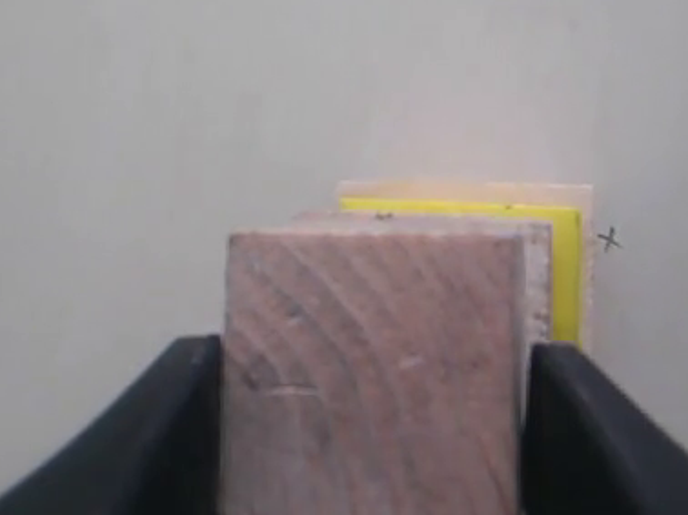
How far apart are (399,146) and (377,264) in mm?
252

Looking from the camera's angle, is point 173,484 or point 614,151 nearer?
point 173,484

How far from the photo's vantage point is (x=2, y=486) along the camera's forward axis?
15.25 inches

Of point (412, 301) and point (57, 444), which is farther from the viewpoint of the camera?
point (57, 444)

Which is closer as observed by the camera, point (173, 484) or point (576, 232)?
point (173, 484)

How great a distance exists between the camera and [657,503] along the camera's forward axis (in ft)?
0.272

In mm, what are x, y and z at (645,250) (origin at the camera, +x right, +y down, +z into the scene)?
(114, -3, 338)

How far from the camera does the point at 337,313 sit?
112mm

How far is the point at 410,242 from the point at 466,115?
0.253 metres

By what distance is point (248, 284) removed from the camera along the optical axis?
0.115m

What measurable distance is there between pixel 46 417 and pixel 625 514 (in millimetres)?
336

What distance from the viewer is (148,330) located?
378 mm

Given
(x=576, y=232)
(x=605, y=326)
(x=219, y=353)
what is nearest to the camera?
(x=219, y=353)

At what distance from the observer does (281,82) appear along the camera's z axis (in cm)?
37.1

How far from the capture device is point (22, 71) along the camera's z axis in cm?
39.6

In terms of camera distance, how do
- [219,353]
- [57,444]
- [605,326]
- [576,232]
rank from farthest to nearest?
[57,444] → [605,326] → [576,232] → [219,353]

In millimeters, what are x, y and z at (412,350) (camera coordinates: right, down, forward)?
(8, 11, 111)

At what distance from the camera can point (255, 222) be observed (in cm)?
37.0

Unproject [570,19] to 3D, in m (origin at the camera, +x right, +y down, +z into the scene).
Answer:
(0.090, -0.095, 0.348)

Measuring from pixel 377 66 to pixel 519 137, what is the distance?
6.5 cm

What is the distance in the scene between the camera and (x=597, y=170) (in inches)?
13.50

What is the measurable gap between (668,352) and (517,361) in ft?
0.809

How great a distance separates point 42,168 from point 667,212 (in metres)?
0.260
